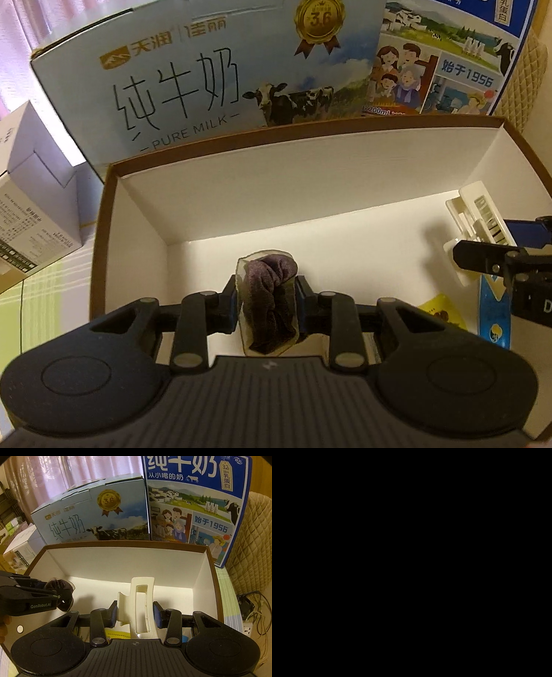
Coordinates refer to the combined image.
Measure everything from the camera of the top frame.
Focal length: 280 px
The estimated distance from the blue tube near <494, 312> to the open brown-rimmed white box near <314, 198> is 0.213 metres.
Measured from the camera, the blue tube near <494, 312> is 0.195 metres away.
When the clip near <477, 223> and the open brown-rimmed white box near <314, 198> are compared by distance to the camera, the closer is the clip.
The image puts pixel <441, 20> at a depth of 0.195 metres.
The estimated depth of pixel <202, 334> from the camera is 0.073 metres.
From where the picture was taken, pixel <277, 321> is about 0.129 metres away.
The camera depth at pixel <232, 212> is 0.225 metres.
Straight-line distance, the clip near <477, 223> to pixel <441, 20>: 0.226 metres.
